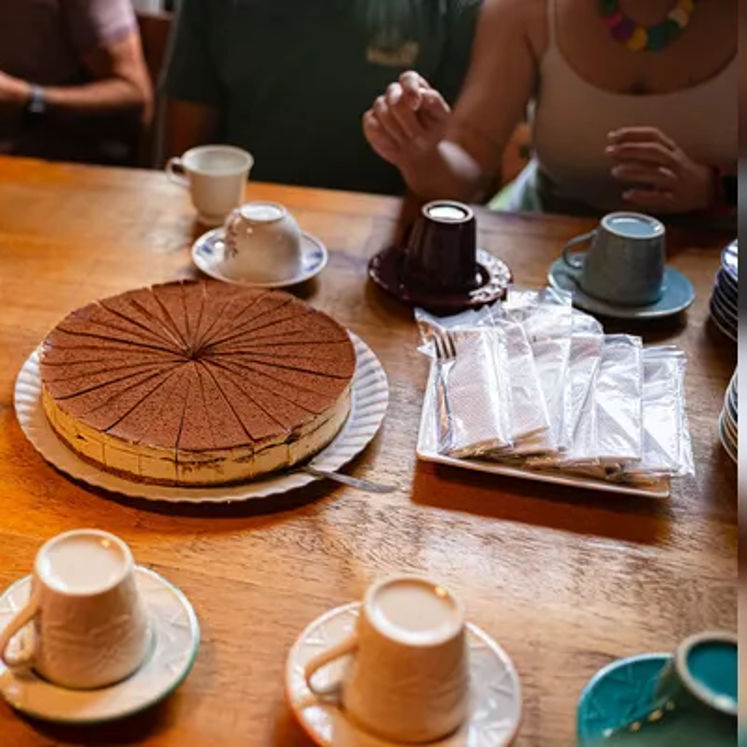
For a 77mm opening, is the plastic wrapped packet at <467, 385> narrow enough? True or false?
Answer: true
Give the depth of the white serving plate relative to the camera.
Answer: around 1086mm
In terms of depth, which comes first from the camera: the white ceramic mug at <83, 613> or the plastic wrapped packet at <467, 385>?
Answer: the white ceramic mug
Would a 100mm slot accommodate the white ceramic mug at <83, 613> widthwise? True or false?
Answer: true
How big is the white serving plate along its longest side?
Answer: around 284mm
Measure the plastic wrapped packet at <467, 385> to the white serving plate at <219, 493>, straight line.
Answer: around 231mm
